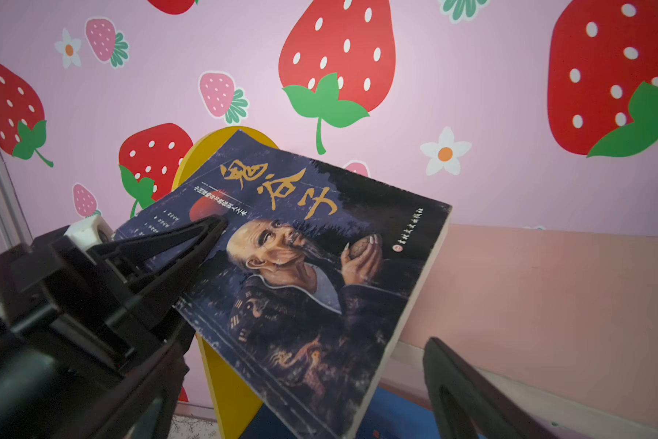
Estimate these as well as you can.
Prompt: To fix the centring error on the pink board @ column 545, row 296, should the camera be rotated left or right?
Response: right

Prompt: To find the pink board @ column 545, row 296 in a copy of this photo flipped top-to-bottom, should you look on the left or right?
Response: right

